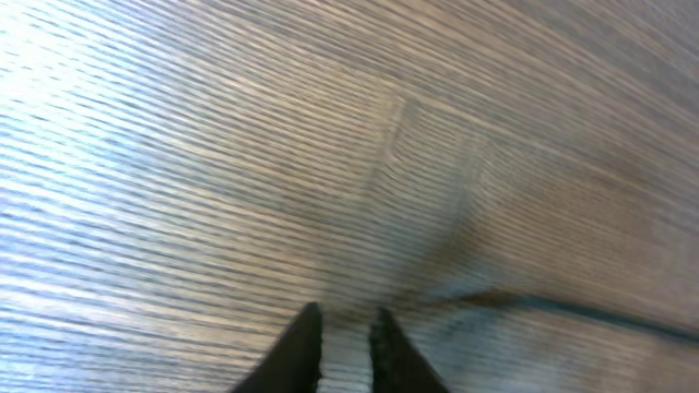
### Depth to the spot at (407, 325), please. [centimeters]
Roughly 12.7 cm.

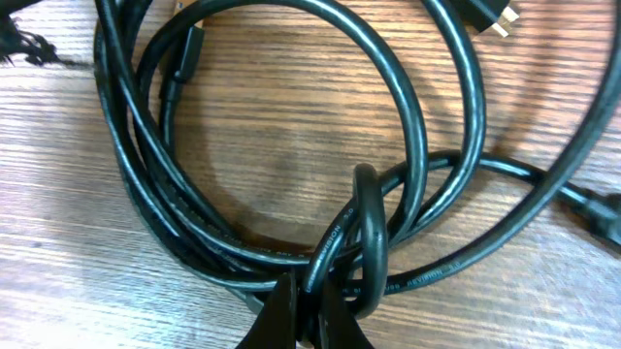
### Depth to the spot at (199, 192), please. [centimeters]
Roughly 11.1 cm.

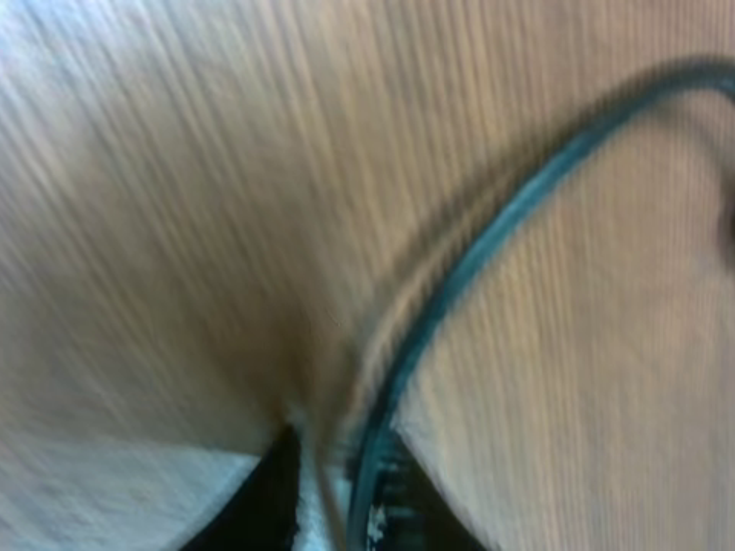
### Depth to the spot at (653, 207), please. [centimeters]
Roughly 12.0 cm.

